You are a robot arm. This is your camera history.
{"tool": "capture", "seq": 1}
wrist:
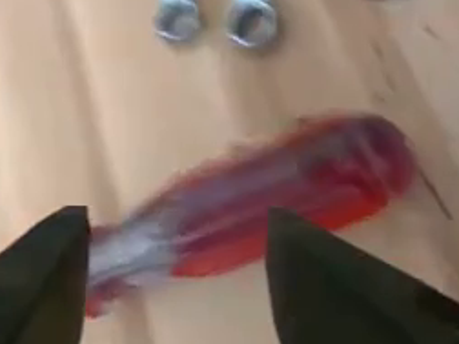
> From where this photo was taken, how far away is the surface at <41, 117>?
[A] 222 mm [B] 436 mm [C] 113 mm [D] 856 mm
[A]
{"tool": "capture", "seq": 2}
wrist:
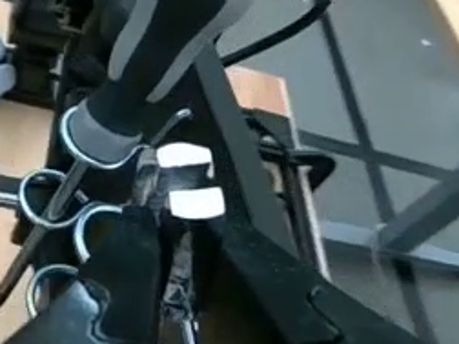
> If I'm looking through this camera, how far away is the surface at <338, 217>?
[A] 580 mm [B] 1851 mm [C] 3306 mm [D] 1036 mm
[B]
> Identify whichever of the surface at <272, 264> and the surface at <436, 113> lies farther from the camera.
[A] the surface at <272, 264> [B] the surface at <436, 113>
[B]
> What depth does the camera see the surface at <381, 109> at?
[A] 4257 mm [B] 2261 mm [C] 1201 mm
[B]
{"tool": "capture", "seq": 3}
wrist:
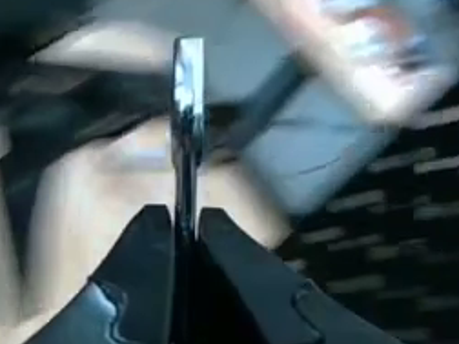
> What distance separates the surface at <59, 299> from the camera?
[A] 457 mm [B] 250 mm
[A]
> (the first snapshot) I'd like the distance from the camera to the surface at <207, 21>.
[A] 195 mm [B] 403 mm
[A]
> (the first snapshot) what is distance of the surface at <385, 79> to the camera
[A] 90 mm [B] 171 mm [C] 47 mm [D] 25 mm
[B]
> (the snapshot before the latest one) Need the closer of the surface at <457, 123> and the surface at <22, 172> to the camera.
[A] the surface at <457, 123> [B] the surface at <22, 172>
[B]
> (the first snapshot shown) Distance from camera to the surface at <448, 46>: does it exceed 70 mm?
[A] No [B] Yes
[B]
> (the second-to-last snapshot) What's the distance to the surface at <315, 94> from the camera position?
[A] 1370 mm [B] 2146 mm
[B]
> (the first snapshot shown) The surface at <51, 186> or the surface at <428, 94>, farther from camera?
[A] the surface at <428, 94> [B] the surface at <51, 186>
[B]
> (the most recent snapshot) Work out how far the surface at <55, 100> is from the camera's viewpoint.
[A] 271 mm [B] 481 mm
[A]
